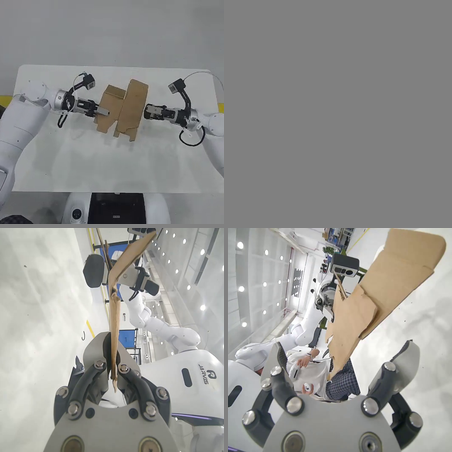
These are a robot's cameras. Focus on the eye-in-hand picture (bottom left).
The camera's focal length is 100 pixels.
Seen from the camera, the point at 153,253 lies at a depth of 20.8 feet.
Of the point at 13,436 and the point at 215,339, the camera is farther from the point at 215,339.
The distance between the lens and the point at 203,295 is 12.7 feet.
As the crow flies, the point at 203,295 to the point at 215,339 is 6.0 feet.
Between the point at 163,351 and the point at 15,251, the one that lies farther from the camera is the point at 163,351.
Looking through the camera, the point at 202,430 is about 1.0 feet away.
